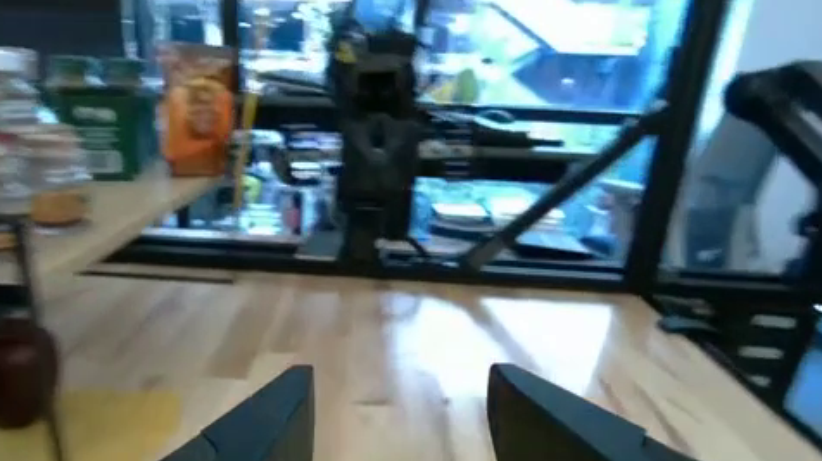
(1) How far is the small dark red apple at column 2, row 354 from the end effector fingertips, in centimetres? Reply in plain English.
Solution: About 35.3 cm from the small dark red apple at column 2, row 354.
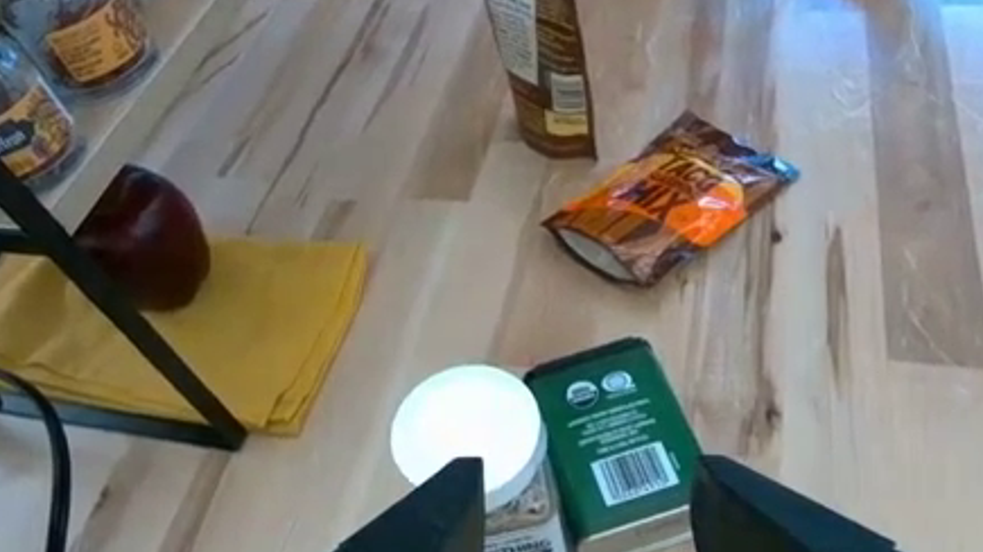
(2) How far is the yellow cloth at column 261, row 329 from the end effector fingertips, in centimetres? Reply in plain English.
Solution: About 31.1 cm from the yellow cloth at column 261, row 329.
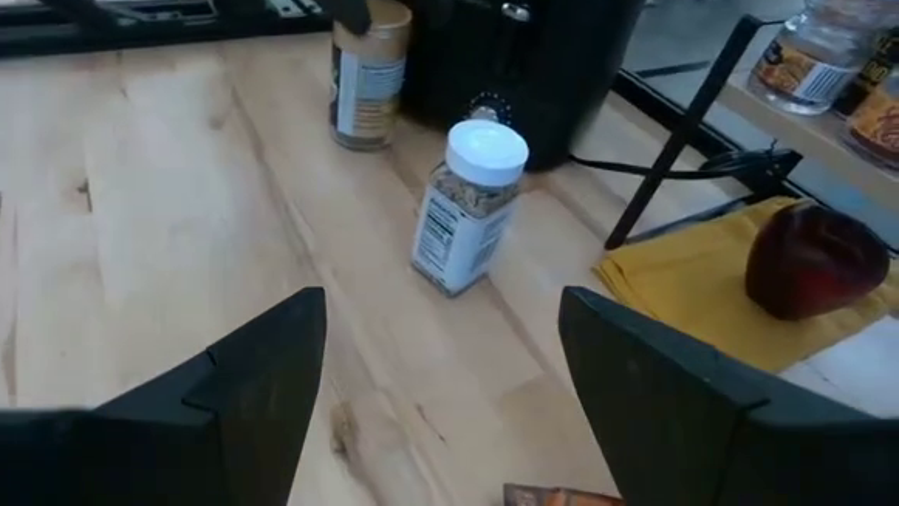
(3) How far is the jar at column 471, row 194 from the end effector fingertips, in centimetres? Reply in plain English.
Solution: About 17.0 cm from the jar at column 471, row 194.
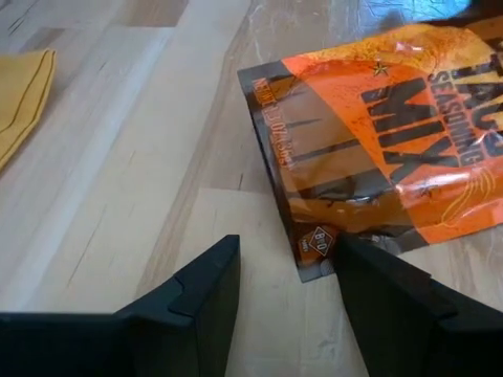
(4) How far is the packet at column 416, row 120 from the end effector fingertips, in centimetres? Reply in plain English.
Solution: About 5.6 cm from the packet at column 416, row 120.
